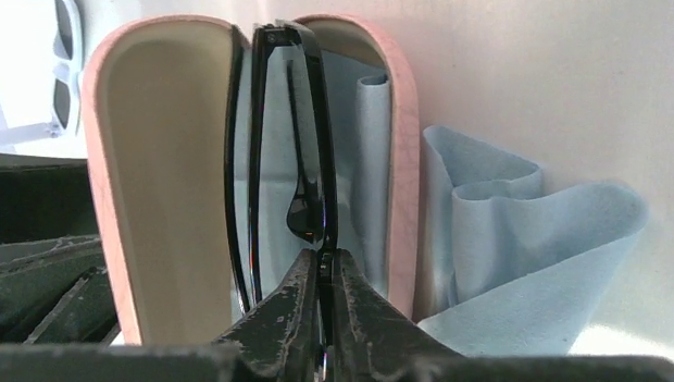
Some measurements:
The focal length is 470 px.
The distance between the lens and the spot at 447,193 is 12.9 cm.
The segment joining the spot at 507,335 and the spot at 237,13 has a length of 15.6 cm.
The spot at 431,341 lies at a distance from the spot at 261,164 of about 7.9 cm.
Of the spot at 237,13 and the spot at 541,234, the lower depth value goes to the spot at 541,234.
The distance from the camera to the spot at 261,164 is 14.1 cm.
Along the camera's viewing axis, the spot at 603,199 is 11.0 cm out.
